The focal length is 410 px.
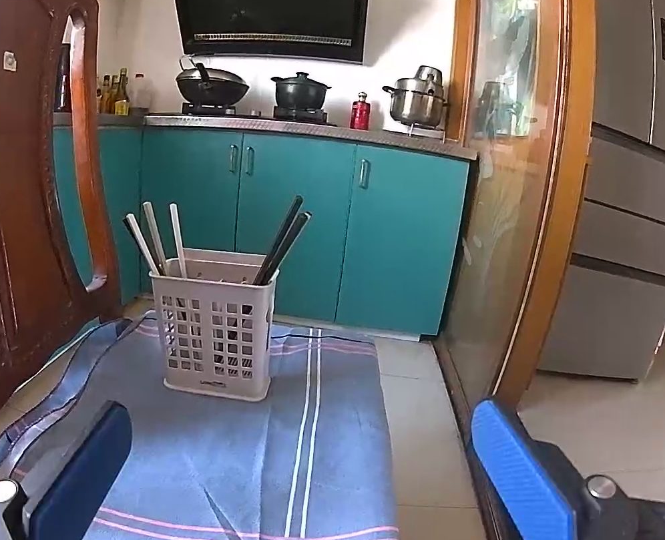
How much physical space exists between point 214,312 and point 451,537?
763 mm

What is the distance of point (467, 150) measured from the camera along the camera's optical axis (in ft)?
4.669

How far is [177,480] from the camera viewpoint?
1.113ft

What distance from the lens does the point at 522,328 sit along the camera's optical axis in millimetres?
934

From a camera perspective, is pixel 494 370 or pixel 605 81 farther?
pixel 605 81

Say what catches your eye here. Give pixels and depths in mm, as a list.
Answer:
- blue striped cloth [238, 480]: 353 mm
- white slotted utensil basket [214, 332]: 462 mm

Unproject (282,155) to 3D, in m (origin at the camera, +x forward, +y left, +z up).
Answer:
(1.472, 0.182, 0.422)

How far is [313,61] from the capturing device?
1.815m

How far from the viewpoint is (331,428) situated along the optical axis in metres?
0.443

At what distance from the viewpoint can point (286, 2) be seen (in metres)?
1.564

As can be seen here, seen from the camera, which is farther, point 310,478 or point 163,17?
point 163,17

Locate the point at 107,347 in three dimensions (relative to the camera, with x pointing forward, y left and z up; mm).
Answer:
(526, 325, -111)

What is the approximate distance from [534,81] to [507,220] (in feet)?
1.344

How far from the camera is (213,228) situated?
5.148 ft

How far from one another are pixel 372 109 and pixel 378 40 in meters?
0.365

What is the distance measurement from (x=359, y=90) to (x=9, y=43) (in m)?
1.729

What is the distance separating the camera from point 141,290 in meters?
1.646

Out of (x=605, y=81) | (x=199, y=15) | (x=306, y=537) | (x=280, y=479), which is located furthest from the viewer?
(x=199, y=15)
